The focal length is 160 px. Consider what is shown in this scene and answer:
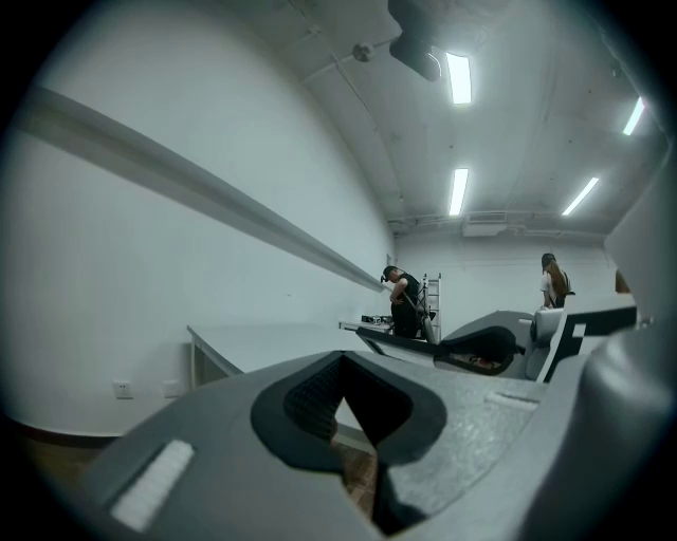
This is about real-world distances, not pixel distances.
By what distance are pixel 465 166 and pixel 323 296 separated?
3042 millimetres

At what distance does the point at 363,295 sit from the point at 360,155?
2150 millimetres

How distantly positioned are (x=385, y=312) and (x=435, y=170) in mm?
3143

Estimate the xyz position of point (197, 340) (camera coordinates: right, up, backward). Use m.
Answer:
(-0.573, -0.281, -0.486)

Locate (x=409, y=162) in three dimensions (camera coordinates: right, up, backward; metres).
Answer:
(1.142, 1.779, -2.185)

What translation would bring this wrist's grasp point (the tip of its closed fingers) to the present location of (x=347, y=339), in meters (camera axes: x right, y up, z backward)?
(0.037, -0.347, -0.775)

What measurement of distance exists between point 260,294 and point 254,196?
62.2 centimetres

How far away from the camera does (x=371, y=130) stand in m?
1.574

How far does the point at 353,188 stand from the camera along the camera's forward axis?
2.047 m

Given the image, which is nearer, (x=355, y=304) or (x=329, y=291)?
(x=329, y=291)

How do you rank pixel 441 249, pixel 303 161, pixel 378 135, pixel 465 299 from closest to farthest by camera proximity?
1. pixel 303 161
2. pixel 378 135
3. pixel 465 299
4. pixel 441 249

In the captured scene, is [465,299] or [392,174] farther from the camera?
[465,299]

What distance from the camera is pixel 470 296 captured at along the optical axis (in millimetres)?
3009

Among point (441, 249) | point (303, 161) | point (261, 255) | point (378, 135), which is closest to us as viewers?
point (261, 255)

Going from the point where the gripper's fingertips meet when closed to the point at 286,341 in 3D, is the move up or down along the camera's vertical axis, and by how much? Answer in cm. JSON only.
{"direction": "down", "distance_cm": 27.2}

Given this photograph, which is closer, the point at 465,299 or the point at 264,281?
the point at 264,281

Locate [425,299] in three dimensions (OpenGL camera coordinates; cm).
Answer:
(100.0, -33.2, -171.3)

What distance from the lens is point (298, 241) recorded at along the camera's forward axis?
1321 mm

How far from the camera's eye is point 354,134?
5.672 feet

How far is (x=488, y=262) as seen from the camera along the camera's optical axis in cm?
296.8

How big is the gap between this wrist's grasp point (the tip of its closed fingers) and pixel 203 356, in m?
0.827

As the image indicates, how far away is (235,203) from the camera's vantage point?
835mm

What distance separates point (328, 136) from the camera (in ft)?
5.002

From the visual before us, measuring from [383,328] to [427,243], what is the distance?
3.069 m

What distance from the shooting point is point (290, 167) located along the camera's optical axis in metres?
1.074

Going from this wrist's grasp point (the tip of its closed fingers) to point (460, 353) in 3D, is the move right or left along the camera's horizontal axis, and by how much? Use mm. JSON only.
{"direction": "right", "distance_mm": 146}

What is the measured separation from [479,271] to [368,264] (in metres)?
2.886
